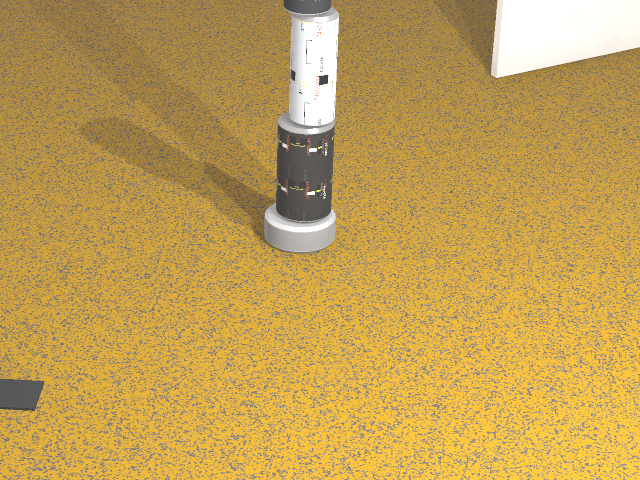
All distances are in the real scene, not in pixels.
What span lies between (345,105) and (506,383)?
73.1 cm

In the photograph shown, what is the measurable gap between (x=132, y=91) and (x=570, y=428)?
3.185ft

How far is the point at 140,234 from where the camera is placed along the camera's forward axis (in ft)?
6.336

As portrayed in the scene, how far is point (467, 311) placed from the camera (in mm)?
1797

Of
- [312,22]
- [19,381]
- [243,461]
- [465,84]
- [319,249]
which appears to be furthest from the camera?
[465,84]

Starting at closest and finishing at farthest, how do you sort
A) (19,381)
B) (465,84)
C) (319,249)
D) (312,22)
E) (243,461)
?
(243,461) → (19,381) → (312,22) → (319,249) → (465,84)

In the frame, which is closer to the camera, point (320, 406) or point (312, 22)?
point (320, 406)

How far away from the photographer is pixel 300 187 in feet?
6.131

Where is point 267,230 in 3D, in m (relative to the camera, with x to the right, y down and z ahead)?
(-0.062, -0.011, 1.911)

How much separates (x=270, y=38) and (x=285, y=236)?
70.3 cm

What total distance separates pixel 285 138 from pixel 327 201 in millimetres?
97

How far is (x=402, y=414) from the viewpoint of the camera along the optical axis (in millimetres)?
1613

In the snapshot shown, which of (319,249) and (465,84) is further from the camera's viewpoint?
(465,84)

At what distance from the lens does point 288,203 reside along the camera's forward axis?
6.181 ft

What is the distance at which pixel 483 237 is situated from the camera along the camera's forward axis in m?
1.954

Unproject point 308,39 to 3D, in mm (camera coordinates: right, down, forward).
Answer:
(-13, -223, 1786)

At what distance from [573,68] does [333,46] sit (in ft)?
2.464

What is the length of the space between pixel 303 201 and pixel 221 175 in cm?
23.5

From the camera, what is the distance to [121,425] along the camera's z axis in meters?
1.579

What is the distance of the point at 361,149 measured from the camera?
2167 millimetres

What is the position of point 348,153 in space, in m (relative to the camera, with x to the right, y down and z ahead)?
(0.038, -0.116, 2.154)

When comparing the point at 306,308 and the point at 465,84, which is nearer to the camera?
the point at 306,308

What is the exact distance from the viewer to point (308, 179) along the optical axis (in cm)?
186.4
